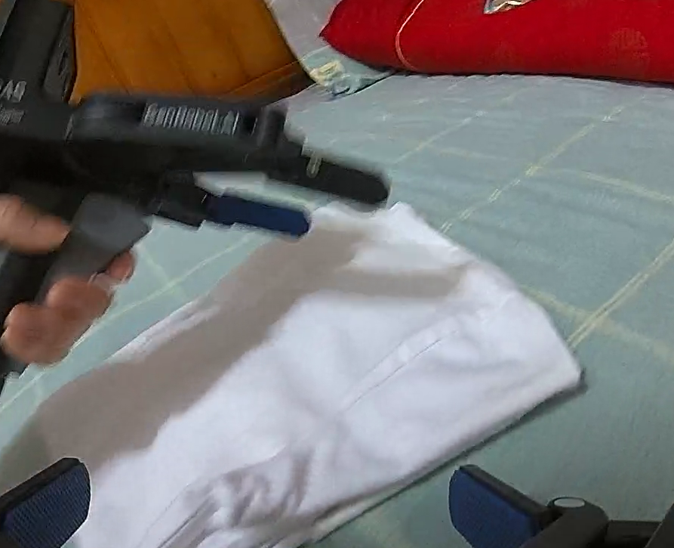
Question: Estimate the distance between the camera and the folded white cotton garment seen at x=321, y=361. Use a full sentence.
Answer: The distance between the lens and the folded white cotton garment seen at x=321, y=361 is 28.6 cm.

Question: Find the depth of the pale green bedspread seen at x=666, y=239. Use a full sentence.
Answer: The distance from the camera to the pale green bedspread seen at x=666, y=239 is 32.7 cm.

Question: Which has the larger depth value, pixel x=13, y=116 or pixel x=373, y=418? Use a full sentence.
Answer: Of the pair pixel x=13, y=116 and pixel x=373, y=418, the one farther out is pixel x=373, y=418.

